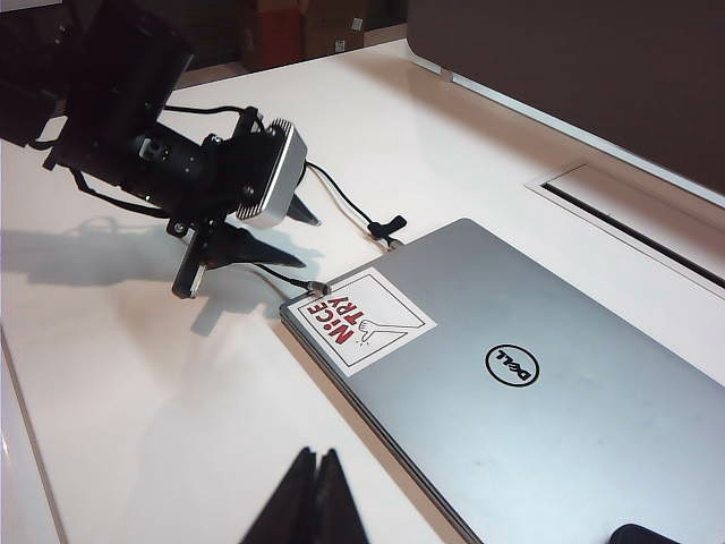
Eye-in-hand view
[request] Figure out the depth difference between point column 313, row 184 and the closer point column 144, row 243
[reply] ~10 cm
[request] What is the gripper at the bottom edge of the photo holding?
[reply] Nothing visible
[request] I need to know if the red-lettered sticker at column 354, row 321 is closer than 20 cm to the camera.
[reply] no
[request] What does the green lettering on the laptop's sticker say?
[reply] The lettering is red, not green, and it says "NICE TRY".
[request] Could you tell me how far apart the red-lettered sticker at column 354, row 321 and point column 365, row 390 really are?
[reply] ~7 cm
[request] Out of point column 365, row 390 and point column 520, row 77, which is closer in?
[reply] point column 365, row 390
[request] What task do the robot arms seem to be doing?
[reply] Possibly handling cables at a laptop
